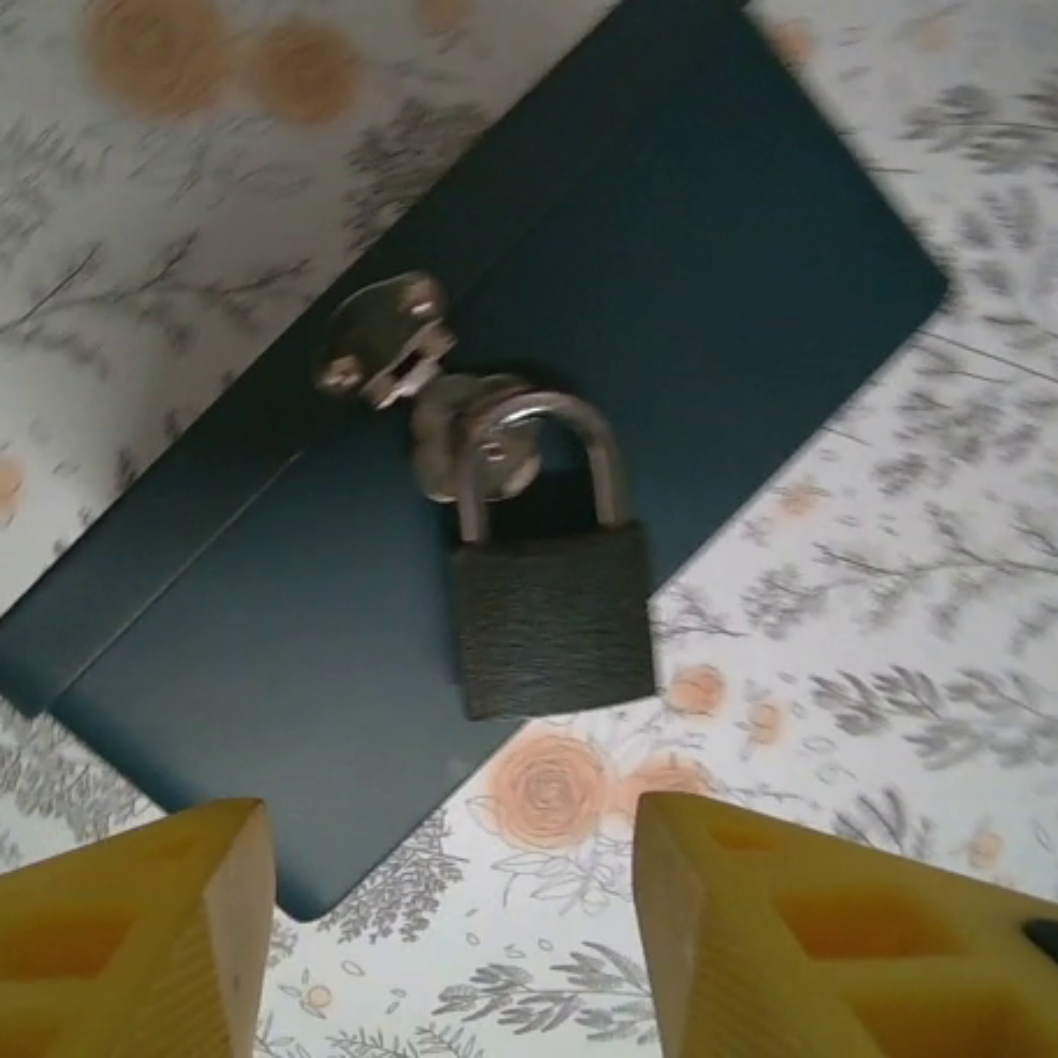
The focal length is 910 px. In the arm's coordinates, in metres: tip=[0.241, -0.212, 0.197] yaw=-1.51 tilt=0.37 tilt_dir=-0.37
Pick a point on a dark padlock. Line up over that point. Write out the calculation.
Dark padlock: pixel (551, 606)
Where the gripper would land: (395, 668)
Offset right in the image ≈ 0.023 m
Offset up in the image ≈ 0.013 m
Image right, in the arm's axes = (cos(yaw), sin(yaw)) = (cos(-1.51), sin(-1.51)) = (0.061, -0.998)
Image up, in the arm's axes = (-sin(yaw), cos(yaw)) = (0.998, 0.061)
Move = offset right × image right + offset up × image up = 0.023 × (0.061, -0.998) + 0.013 × (0.998, 0.061) = (0.014, -0.022) m
Goal = tip + move = (0.241, -0.212) + (0.014, -0.022) = (0.255, -0.234) m
Distance to move = √(0.014² + (-0.022)²) = 0.026 m
Lined up to begin with (within 0.02 m)? 0.026 ≥ 0.02, so no
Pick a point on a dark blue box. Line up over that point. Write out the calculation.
Dark blue box: pixel (383, 525)
Where the gripper would land: (395, 668)
Offset right in the image ≈ -0.002 m
Offset up in the image ≈ 0.024 m
Image right, in the arm's axes = (cos(yaw), sin(yaw)) = (cos(-1.51), sin(-1.51)) = (0.061, -0.998)
Image up, in the arm's axes = (-sin(yaw), cos(yaw)) = (0.998, 0.061)
Move = offset right × image right + offset up × image up = -0.002 × (0.061, -0.998) + 0.024 × (0.998, 0.061) = (0.024, 0.003) m
Goal = tip + move = (0.241, -0.212) + (0.024, 0.003) = (0.265, -0.209) m
Distance to move = √(0.024² + 0.003²) = 0.024 m
Lined up to begin with (within 0.02 m)? 0.024 ≥ 0.02, so no
